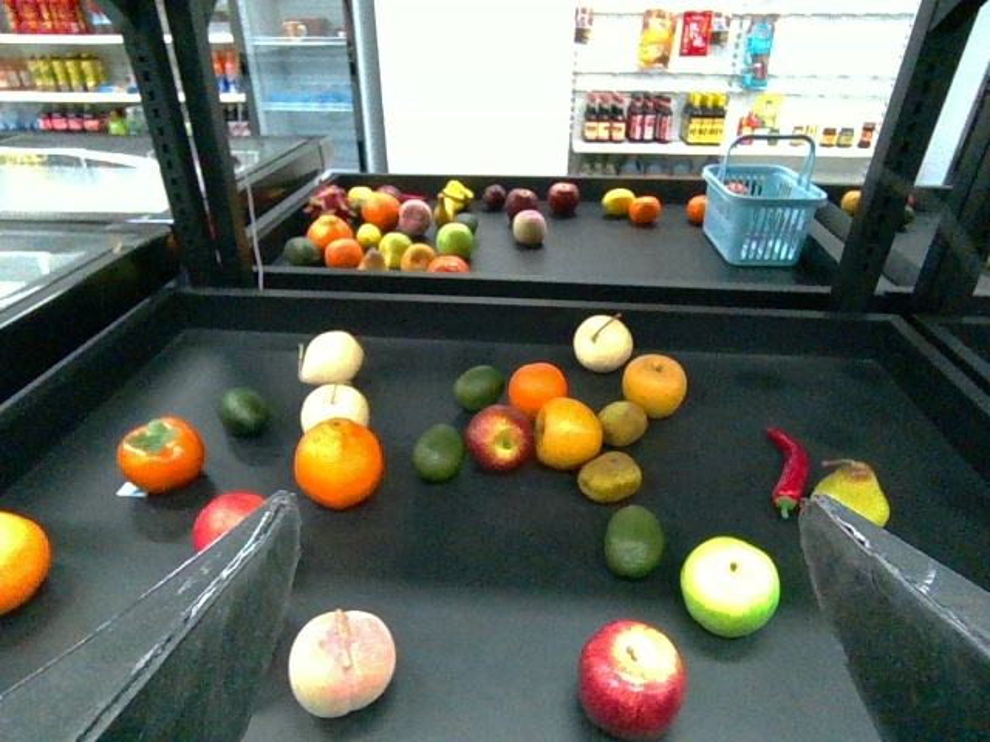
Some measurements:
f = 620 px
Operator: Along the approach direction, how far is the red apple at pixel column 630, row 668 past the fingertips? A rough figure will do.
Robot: In the pointing direction, the distance still to close between the jaws and the red apple at pixel column 630, row 668 is 21 cm.
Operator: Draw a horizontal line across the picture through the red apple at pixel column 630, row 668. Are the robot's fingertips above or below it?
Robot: In the picture, the robot's fingertips are above the red apple at pixel column 630, row 668.
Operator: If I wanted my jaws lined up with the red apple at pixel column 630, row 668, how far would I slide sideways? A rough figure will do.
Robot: Laterally, the red apple at pixel column 630, row 668 lies away from the gripper tips by 9 cm right.
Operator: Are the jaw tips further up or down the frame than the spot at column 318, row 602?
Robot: In the frame, the jaw tips appear further up.
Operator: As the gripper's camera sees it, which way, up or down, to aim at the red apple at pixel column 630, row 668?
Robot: As shown by the wrist cam, the gripper reaches the red apple at pixel column 630, row 668 in aim by moving down.
